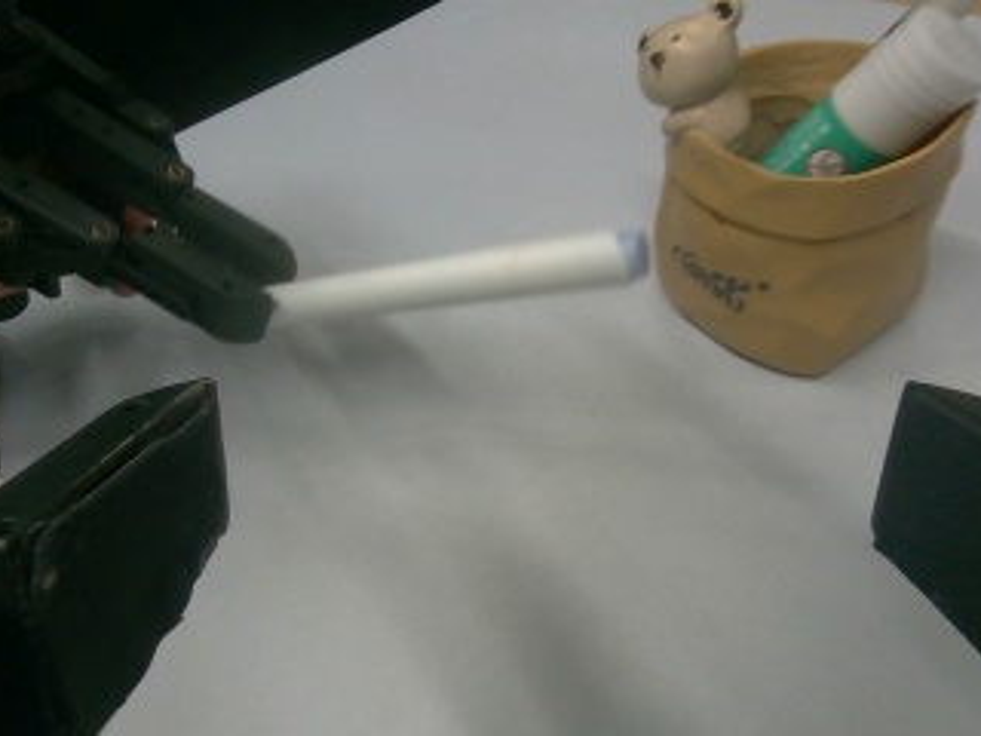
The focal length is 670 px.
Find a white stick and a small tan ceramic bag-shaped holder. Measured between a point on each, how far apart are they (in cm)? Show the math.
White stick: at (602, 259), depth ≈ 14.1 cm
Small tan ceramic bag-shaped holder: at (789, 253), depth ≈ 18.1 cm
Difference in the image plane ≈ 5.9 cm
Depth difference = 18.1 − 14.1 = 4.0 cm
Total distance = √(difference in the image plane² + depth difference²) = √(5.9² + 4.0²) = 7.1 cm
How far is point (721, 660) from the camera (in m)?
0.166
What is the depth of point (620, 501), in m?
0.202
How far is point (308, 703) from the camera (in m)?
0.184
